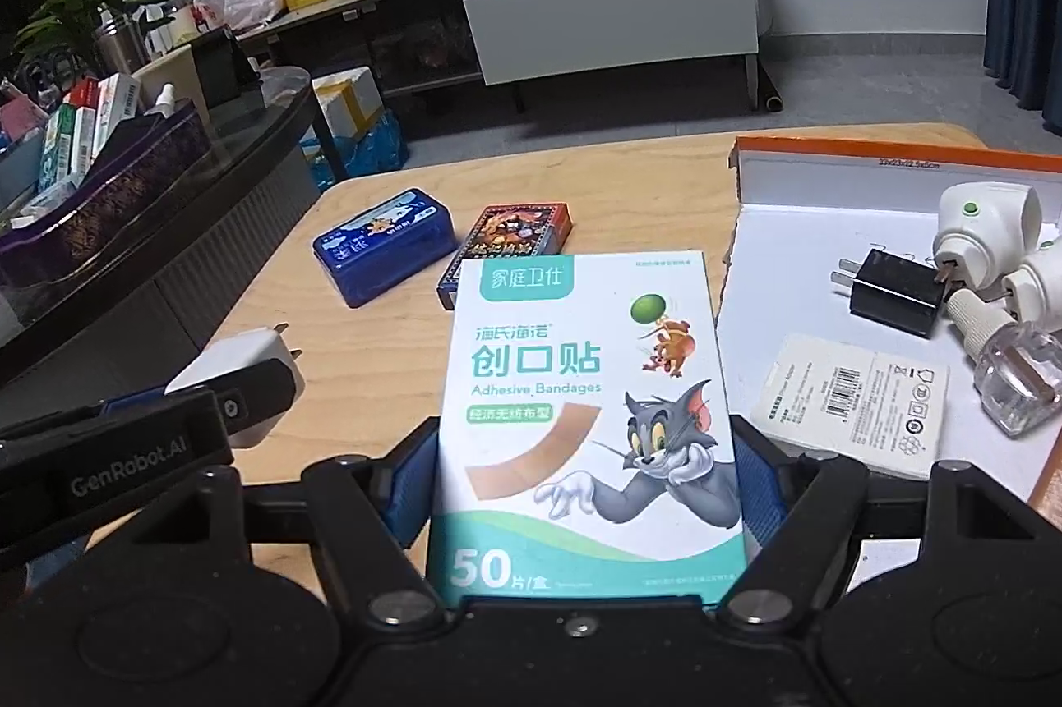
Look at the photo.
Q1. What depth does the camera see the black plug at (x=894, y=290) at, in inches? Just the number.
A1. 10.8

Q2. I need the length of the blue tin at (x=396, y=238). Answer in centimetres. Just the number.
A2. 8.8

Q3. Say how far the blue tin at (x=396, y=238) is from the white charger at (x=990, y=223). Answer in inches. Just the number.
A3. 13.9

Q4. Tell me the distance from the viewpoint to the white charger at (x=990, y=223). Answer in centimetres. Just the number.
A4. 26.3

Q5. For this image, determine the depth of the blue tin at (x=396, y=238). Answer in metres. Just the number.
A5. 0.389

